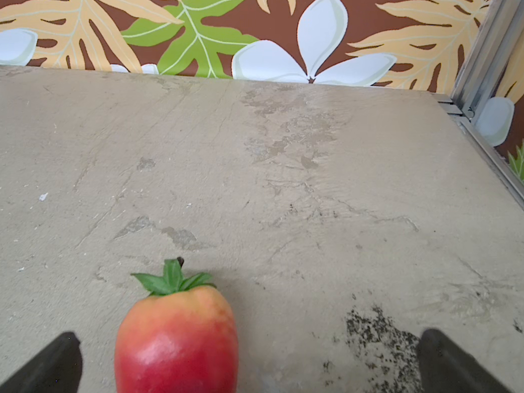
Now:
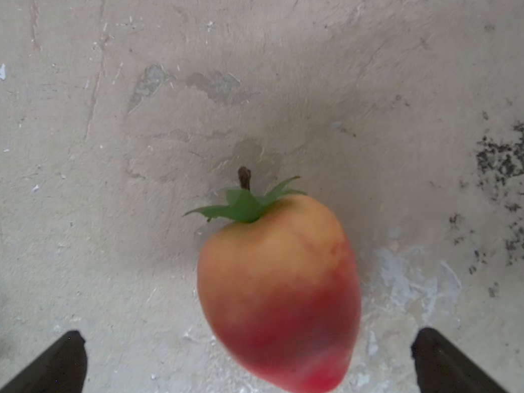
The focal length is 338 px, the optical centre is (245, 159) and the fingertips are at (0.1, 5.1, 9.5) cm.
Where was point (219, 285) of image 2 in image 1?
[133, 333]
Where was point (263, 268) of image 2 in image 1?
[171, 323]
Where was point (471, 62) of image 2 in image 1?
[346, 262]
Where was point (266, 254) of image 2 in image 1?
[177, 312]
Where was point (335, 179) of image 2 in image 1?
[244, 315]
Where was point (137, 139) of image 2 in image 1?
[112, 255]
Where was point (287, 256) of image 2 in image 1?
[192, 316]
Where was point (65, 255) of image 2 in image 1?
[13, 323]
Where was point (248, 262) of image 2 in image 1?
[161, 317]
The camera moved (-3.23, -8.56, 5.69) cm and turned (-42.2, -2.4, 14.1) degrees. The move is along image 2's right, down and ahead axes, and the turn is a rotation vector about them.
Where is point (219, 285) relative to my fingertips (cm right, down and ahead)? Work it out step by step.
In image 1: (133, 333)
Lens distortion: small
With the camera's turn undone = (133, 333) rotated by (42.2, 2.4, -14.1) degrees = (170, 89)
Disparity in y = 89 - 285 = -196 px
Pixels from centre = 89 - 159 = -70 px
Depth = (focal length · move down - pixels from centre · move ahead) / disparity = (338 · (-8.56) - (-70) · 5.69) / (-196) = (-2893.28 - (-398.3)) / (-196) = -2494.98 / (-196) = 12.7 cm
Right of the camera ≈ -1.0 cm
Down from the camera ≈ 4.4 cm
Offset = (right, down, depth) - fingertips = (-1.0, 4.4, 12.7) - (0.1, 5.1, 9.5) = (-1.1, -0.7, 3.2) cm
Between the fingers? no
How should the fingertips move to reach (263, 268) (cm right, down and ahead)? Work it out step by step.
In image 1: (171, 323)
Lens distortion: small
With the camera's turn undone = (171, 323) rotated by (42.2, 2.4, -14.1) degrees = (200, 73)
Disparity in y = 73 - 268 = -195 px
Pixels from centre = 73 - 159 = -86 px
Depth = (focal length · move down - pixels from centre · move ahead) / disparity = (338 · (-8.56) - (-86) · 5.69) / (-195) = (-2893.28 - (-489.34)) / (-195) = -2403.94 / (-195) = 12.3 cm
Right of the camera ≈ 0.6 cm
Down from the camera ≈ 3.7 cm
Offset = (right, down, depth) - fingertips = (0.6, 3.7, 12.3) - (0.1, 5.1, 9.5) = (0.5, -1.4, 2.8) cm
Between the fingers? no
